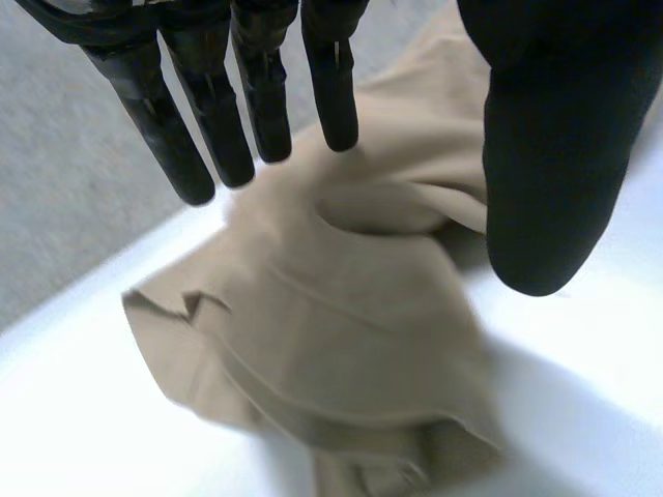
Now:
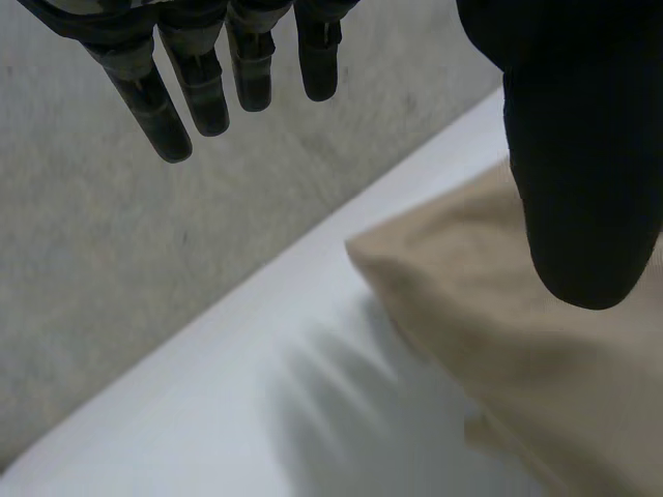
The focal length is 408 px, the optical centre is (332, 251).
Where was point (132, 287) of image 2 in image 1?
[37, 230]
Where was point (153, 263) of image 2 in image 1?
[60, 208]
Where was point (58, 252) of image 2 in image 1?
out of view
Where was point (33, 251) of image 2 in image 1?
out of view
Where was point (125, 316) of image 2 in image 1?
[31, 258]
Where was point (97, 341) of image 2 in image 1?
[2, 280]
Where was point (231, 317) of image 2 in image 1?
[136, 261]
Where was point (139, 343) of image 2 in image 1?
[46, 284]
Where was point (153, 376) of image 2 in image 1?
[59, 313]
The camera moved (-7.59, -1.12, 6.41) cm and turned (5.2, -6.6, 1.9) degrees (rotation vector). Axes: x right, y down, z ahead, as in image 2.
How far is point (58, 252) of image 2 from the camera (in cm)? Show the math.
Match in image 1: out of view, so can't triangulate
Estimated depth ~ 51.0 cm
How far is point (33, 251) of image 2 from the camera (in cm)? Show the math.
Match in image 1: out of view, so can't triangulate
Estimated depth ~ 49.9 cm
